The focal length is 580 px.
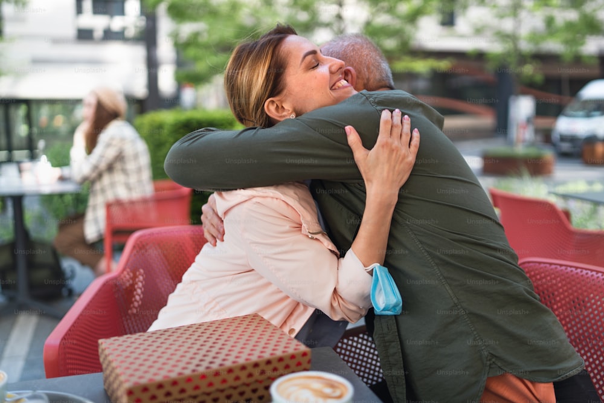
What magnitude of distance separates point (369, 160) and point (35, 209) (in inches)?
275

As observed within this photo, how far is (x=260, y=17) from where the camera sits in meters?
9.38

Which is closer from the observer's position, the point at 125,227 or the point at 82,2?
the point at 125,227

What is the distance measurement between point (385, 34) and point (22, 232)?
7.10 meters

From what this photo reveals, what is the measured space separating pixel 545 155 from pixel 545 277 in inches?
511

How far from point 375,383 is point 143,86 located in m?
15.7

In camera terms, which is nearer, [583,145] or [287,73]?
[287,73]

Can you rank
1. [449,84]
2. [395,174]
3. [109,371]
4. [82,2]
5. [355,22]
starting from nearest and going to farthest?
1. [109,371]
2. [395,174]
3. [355,22]
4. [82,2]
5. [449,84]

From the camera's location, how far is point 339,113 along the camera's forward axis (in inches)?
63.1

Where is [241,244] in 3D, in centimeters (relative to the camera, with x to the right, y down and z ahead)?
(-18, 12, 167)

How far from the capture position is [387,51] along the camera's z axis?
1071 centimetres

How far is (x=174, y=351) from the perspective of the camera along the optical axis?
1.25 meters

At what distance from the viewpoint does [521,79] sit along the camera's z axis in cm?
1570

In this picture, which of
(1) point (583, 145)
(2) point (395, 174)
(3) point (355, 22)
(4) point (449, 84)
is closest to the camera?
(2) point (395, 174)

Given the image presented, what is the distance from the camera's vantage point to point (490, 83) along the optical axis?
26891 millimetres

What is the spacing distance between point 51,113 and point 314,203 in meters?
13.2

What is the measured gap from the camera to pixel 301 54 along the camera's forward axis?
1817 mm

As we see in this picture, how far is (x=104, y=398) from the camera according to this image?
128cm

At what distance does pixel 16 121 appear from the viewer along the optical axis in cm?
1173

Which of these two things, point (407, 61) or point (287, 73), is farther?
point (407, 61)

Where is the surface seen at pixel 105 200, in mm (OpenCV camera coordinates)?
(-1731, -11, 5105)

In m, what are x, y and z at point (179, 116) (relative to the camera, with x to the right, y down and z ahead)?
(-1.57, -1.09, 7.43)

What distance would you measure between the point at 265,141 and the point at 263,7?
8575 millimetres
